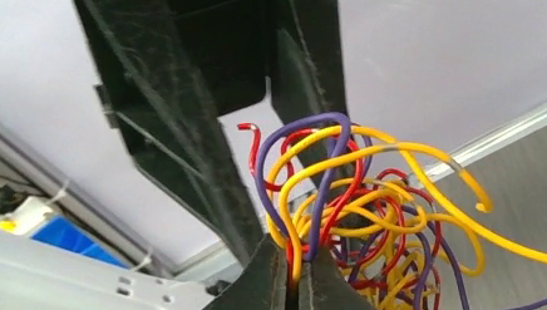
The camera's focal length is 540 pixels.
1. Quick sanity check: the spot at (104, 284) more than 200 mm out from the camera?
yes
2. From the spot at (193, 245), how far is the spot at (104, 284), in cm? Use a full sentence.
As the crow flies, the spot at (193, 245) to the spot at (104, 284) is 41.2 cm.
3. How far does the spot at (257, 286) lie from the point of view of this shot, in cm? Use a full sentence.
Looking through the camera, the spot at (257, 286) is about 10.2 cm away.
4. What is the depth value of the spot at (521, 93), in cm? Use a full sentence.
The depth of the spot at (521, 93) is 59.9 cm.
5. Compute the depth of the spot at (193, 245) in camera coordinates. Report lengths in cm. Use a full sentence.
The spot at (193, 245) is at a depth of 75.8 cm.
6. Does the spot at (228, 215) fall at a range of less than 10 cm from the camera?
no
